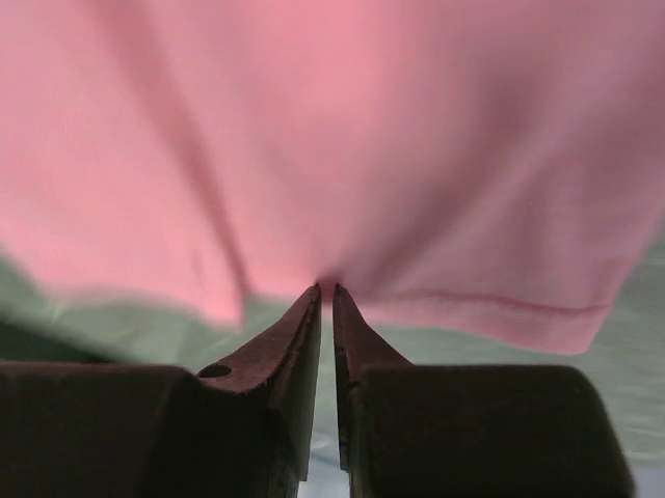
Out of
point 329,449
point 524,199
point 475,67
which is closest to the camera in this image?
point 475,67

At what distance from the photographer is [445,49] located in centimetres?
8.8

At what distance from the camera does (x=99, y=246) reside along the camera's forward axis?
171mm

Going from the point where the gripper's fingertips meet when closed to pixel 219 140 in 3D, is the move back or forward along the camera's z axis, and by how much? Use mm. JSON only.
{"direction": "back", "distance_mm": 31}

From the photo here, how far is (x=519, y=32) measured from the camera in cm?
8.3

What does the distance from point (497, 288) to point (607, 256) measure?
3.7 centimetres

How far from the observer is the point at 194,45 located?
0.097 meters

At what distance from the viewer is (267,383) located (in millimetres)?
67

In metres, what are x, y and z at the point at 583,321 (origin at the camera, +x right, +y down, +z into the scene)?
(0.093, 0.028, 0.155)

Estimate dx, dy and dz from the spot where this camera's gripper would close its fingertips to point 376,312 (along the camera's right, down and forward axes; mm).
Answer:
(21, 10, 27)

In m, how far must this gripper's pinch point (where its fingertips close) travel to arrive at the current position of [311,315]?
0.023

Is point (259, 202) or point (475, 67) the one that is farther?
point (259, 202)

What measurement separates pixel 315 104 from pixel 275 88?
1.1 cm

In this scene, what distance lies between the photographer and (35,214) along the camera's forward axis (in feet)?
0.524

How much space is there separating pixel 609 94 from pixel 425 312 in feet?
0.341

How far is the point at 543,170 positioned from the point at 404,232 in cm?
4.5

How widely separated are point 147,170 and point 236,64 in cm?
5.4

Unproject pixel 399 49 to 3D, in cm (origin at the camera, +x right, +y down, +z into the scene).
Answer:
(1.3, -4.4, 9.0)

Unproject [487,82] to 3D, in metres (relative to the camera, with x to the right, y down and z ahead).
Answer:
(0.034, -0.038, 0.092)

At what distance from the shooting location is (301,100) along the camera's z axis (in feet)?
0.340

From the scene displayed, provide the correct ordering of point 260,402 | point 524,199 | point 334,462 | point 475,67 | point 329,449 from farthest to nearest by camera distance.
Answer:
point 334,462
point 329,449
point 524,199
point 475,67
point 260,402

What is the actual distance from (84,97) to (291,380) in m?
0.097

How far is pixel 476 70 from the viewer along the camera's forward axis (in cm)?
9.0

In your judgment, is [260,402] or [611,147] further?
[611,147]

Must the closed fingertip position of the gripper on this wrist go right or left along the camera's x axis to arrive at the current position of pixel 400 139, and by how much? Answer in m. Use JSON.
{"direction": "right", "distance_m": 0.021}

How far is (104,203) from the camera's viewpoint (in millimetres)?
148

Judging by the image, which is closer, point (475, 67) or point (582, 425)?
point (582, 425)
